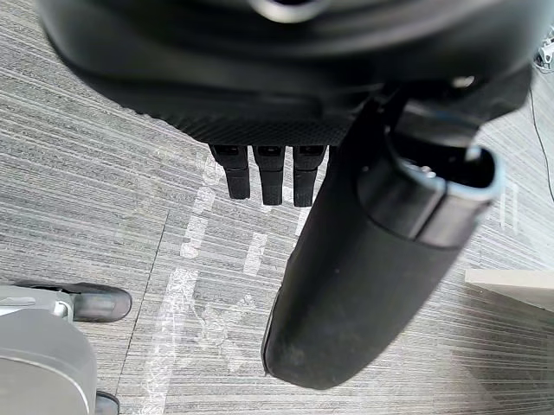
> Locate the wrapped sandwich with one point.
I can't see the wrapped sandwich here.
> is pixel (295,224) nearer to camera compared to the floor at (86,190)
Nope
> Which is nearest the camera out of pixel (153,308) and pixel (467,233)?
The nearer one is pixel (467,233).
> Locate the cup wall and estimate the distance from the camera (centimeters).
I can't tell, because I don't see any cup wall.
